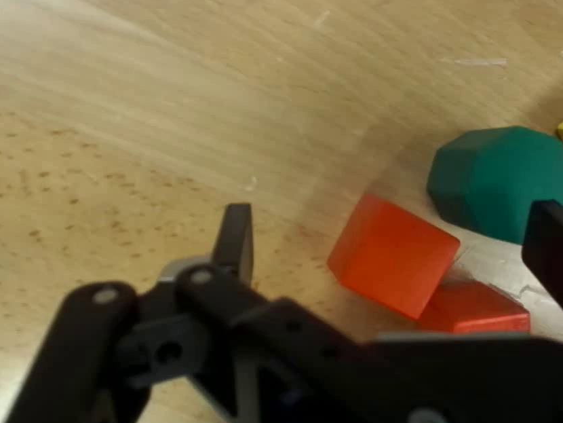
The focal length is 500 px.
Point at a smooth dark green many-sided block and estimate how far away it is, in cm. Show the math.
Location: (501, 169)
Edge pixels: (486, 235), (520, 127)
Size in pixels = √((520 − 486)² + (235 − 127)²) = 113 px
Real size ≈ 3.7 cm
Depth = focal length × real size ÷ size in pixels = 500 × 3.7 ÷ 113 = 16.4 cm
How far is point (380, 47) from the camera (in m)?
0.190
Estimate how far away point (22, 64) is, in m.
0.174
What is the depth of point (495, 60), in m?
0.197
